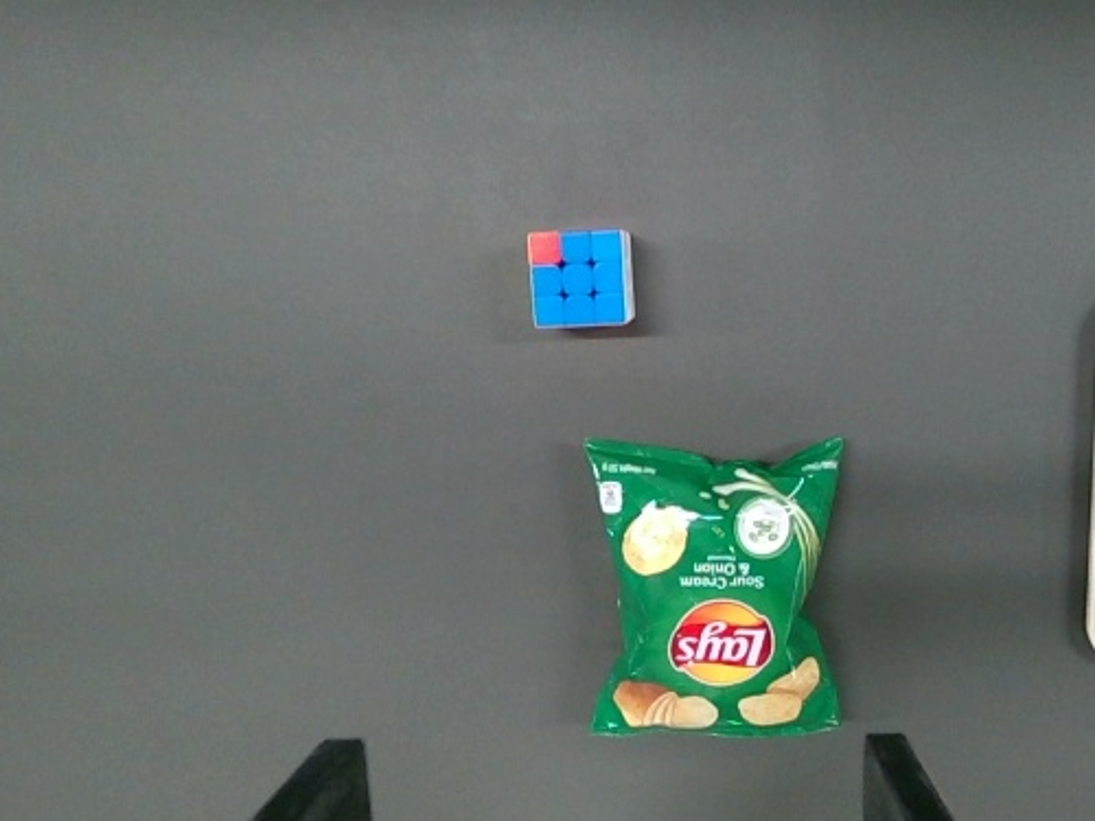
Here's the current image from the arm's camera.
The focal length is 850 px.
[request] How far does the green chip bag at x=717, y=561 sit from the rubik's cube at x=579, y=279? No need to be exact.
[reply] 19 centimeters.
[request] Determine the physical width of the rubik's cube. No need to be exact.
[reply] 6 centimeters.
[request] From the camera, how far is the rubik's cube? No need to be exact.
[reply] 49 centimeters.
